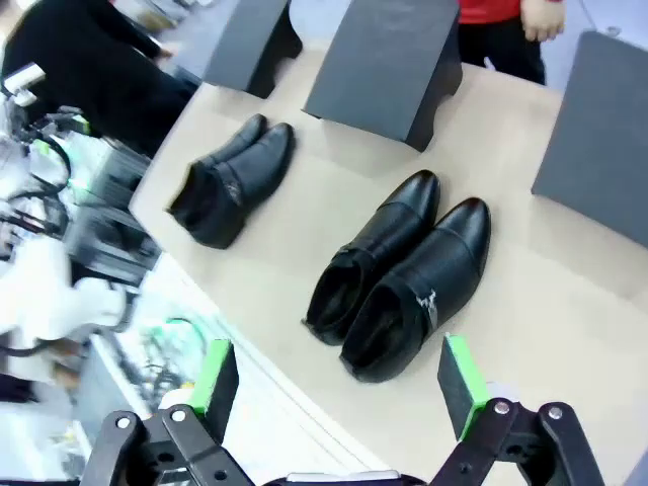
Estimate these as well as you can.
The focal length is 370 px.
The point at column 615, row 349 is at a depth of 12.8 inches.
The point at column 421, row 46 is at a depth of 18.4 inches.
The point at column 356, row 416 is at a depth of 18.3 inches.
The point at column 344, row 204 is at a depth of 22.7 inches.
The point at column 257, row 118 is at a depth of 27.3 inches.
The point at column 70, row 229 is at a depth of 60.8 inches.
